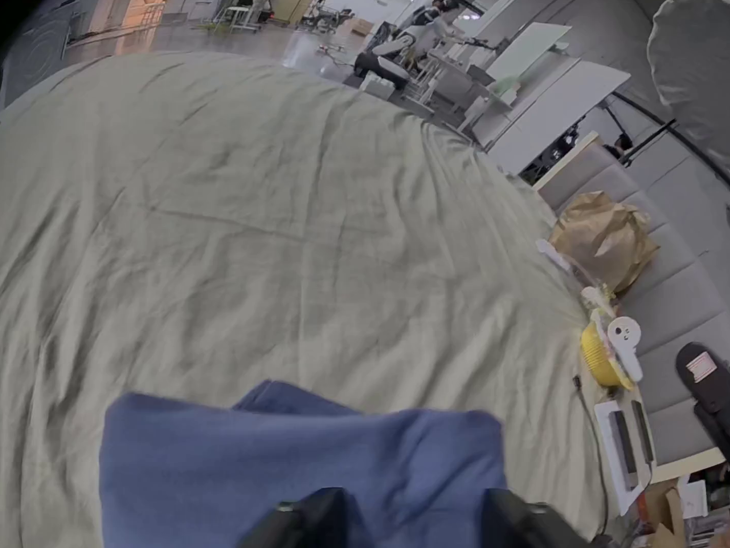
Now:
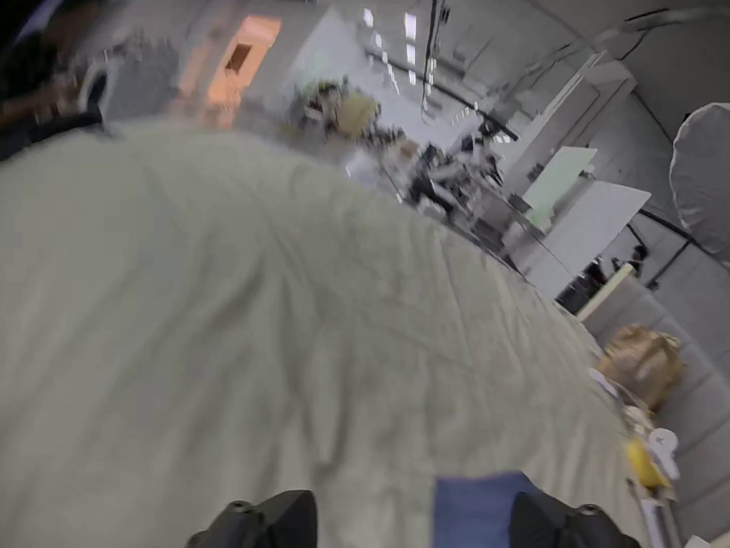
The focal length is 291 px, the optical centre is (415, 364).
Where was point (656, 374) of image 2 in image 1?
[620, 253]
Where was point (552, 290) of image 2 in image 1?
[515, 164]
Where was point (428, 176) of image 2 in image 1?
[375, 51]
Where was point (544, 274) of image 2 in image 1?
[507, 147]
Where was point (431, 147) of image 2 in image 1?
[385, 25]
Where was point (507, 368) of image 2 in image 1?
[376, 230]
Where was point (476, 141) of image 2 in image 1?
[430, 14]
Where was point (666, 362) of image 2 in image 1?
[634, 241]
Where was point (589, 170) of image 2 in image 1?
[561, 46]
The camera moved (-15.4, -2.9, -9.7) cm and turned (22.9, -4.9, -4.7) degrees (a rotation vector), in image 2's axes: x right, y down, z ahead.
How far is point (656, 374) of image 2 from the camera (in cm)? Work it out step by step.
In image 1: (620, 253)
Lens distortion: too large to triangulate
Estimated depth ~ 72.1 cm
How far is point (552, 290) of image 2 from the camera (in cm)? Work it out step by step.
In image 1: (515, 164)
Lens distortion: too large to triangulate
Estimated depth ~ 284.1 cm
